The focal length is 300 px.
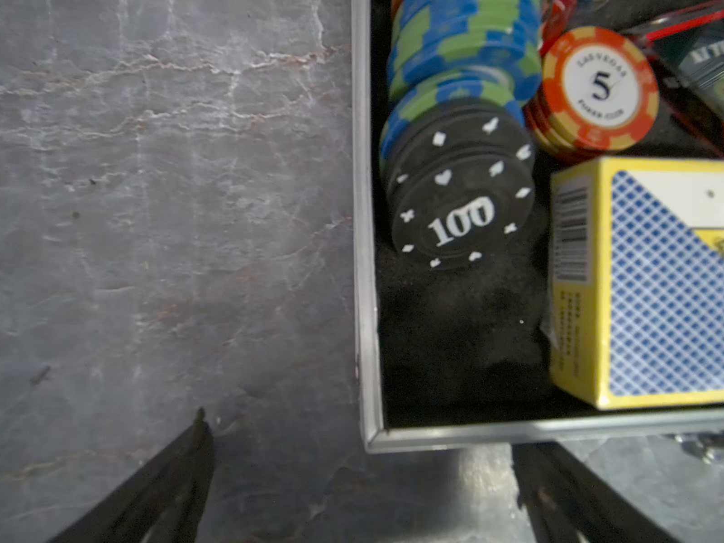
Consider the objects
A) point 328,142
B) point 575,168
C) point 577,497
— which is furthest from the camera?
point 328,142

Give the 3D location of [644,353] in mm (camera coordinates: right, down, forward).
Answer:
(78, 21, 87)

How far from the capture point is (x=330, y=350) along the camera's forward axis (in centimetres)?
10.7

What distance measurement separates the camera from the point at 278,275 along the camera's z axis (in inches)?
4.20

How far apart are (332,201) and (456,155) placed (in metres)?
0.05

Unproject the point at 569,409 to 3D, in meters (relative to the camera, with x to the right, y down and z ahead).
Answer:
(0.060, 0.038, 0.091)

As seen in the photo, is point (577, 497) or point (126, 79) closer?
point (577, 497)

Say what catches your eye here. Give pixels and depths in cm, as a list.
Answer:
- yellow-and-blue card box (669,281): 8.7 cm

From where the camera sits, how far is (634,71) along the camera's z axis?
10.0 centimetres

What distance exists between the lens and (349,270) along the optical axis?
0.362 feet

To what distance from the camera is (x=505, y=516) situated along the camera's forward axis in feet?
0.37

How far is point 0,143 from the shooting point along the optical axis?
0.320ft

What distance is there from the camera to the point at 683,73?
0.11 metres

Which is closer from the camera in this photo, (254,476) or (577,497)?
(577,497)

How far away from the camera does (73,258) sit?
0.10m

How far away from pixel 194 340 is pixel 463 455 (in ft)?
0.33

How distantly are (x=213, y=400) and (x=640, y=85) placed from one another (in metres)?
0.17

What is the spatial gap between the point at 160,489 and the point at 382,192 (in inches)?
3.68
